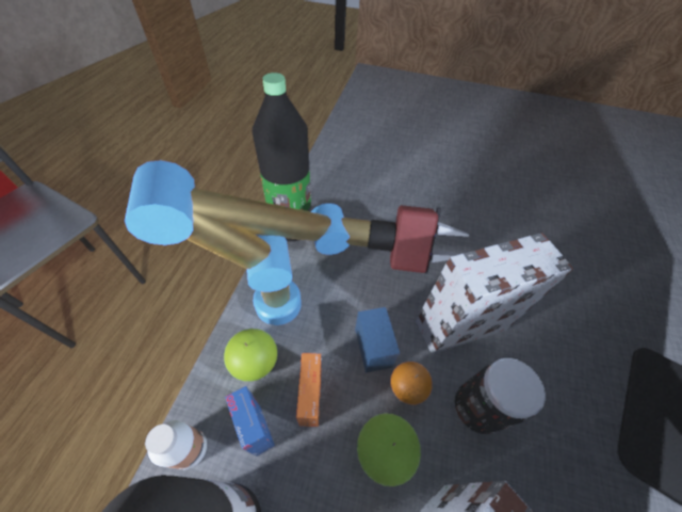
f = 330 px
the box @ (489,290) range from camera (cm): 40.1
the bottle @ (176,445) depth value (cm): 39.1
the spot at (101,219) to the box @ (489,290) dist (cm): 214.4
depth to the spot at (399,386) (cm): 47.9
